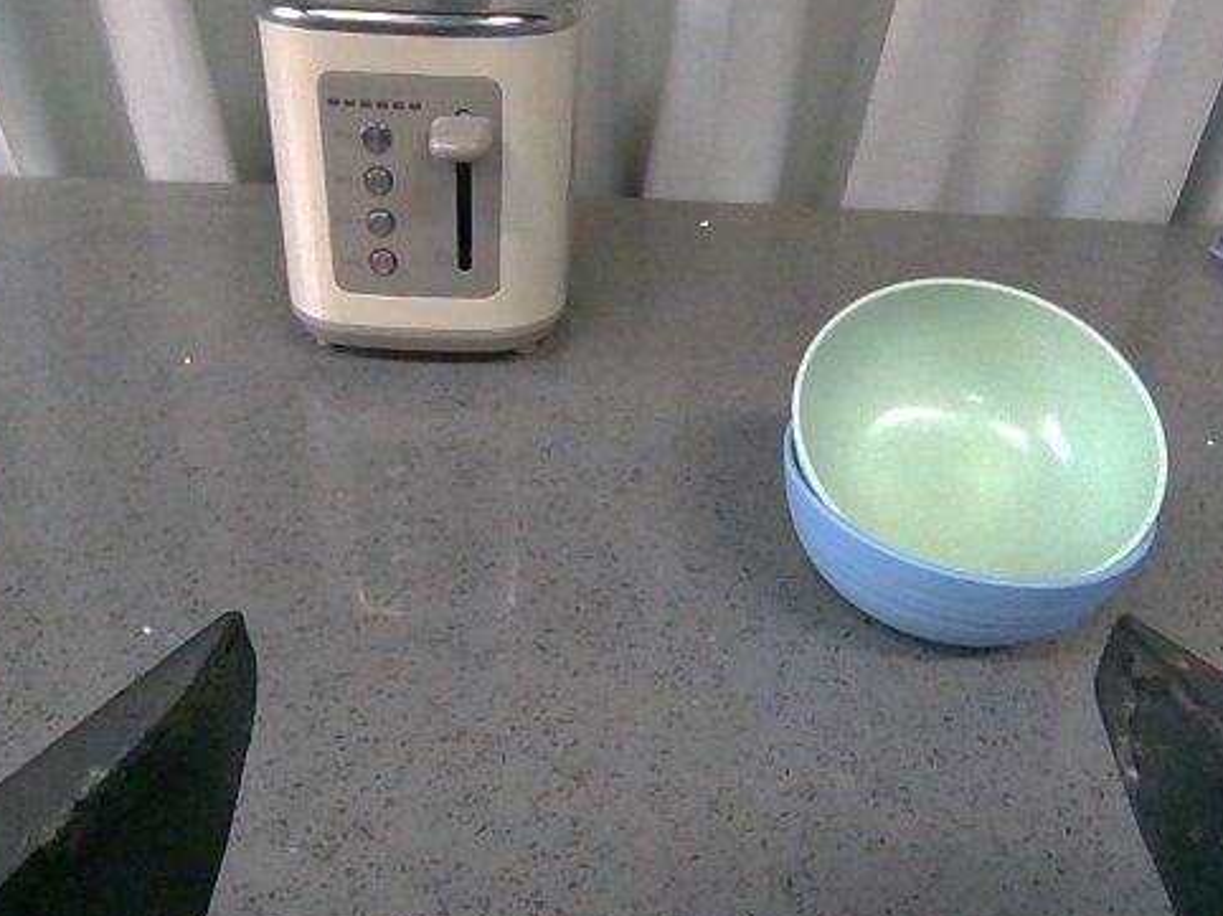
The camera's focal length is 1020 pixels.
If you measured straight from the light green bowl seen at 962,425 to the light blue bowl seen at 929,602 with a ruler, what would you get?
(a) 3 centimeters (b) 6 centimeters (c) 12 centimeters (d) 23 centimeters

(c)

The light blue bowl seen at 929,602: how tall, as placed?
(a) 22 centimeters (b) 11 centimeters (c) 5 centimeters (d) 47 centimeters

(c)

